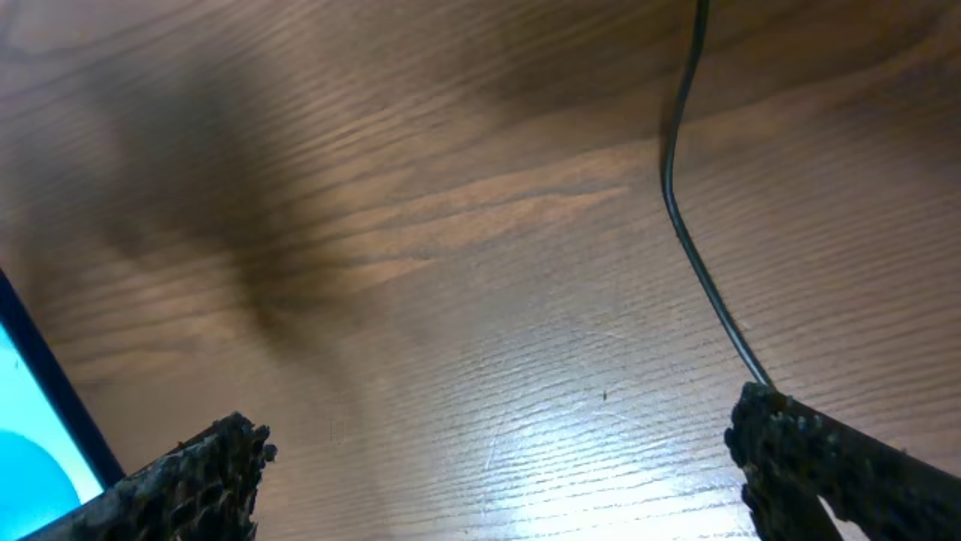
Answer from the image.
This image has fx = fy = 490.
**Question:** what's the in-plane offset to the phone from the tool tip's line
(in inches) Just the number. Use signs: + is right and down.
**Answer:** [-4.9, 1.7]

**Question:** How far must the jaws travel forward to reach the level of the phone? (in inches) Just the number.
**Answer:** 1.4

